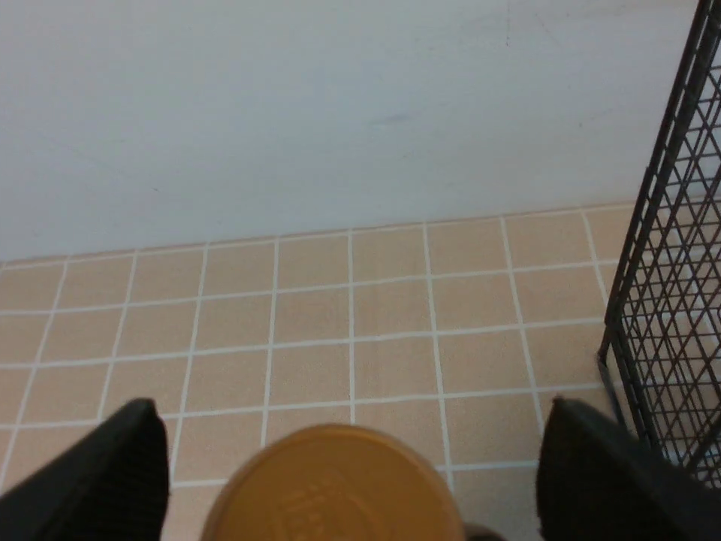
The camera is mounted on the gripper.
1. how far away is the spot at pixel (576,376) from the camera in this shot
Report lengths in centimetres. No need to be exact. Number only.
37
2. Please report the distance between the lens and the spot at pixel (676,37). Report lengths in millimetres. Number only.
339
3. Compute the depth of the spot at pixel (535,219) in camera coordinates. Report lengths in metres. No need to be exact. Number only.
0.44
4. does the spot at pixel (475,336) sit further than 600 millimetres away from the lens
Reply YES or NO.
NO
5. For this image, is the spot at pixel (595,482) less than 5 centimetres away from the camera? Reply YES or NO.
NO
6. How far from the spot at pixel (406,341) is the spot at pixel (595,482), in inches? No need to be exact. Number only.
12
